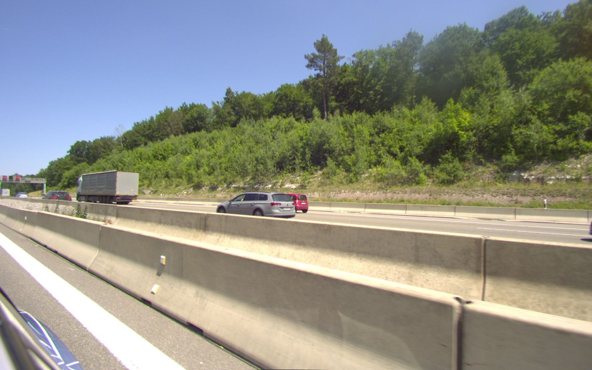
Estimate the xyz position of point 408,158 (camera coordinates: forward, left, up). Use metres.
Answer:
(34.53, -13.14, 2.83)

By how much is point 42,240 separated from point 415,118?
126 feet

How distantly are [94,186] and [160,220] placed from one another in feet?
130

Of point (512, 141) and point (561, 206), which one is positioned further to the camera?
point (512, 141)

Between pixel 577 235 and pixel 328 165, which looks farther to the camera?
pixel 328 165

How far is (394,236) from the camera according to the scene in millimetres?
10471

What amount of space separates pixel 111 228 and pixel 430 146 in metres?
32.5

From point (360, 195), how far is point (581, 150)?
60.7 ft

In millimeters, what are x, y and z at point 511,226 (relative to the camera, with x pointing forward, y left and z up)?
(16419, -11763, -2182)

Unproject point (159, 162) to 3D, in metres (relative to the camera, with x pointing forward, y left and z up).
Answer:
(78.42, 33.60, 5.17)

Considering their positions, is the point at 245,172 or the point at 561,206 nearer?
the point at 561,206

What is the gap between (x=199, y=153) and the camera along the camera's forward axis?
70580 millimetres

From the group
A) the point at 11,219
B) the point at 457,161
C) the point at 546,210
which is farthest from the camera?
the point at 457,161

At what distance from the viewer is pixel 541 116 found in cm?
2787

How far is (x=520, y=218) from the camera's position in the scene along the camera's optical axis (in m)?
19.7

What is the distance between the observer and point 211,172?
5688cm

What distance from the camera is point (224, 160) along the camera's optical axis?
5907 centimetres

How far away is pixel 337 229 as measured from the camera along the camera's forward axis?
490 inches

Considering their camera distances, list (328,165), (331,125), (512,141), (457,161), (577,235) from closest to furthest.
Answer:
(577,235) < (512,141) < (457,161) < (328,165) < (331,125)

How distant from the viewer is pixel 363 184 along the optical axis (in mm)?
34125

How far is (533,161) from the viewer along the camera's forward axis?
26.9m

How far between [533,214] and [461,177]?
908 cm

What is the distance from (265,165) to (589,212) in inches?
1378
